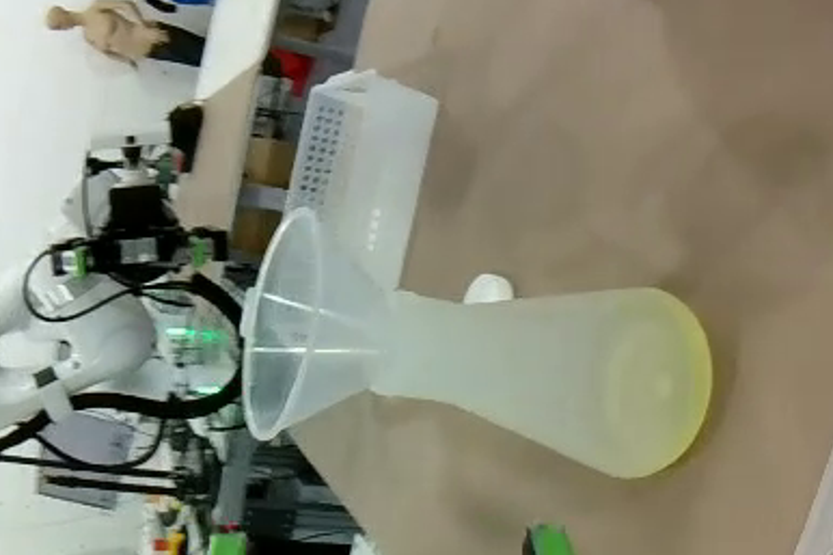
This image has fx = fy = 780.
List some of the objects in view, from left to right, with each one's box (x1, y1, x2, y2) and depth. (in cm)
- plastic funnel: [242, 207, 388, 441], 30.4 cm
- white plastic basket: [287, 71, 438, 289], 69.7 cm

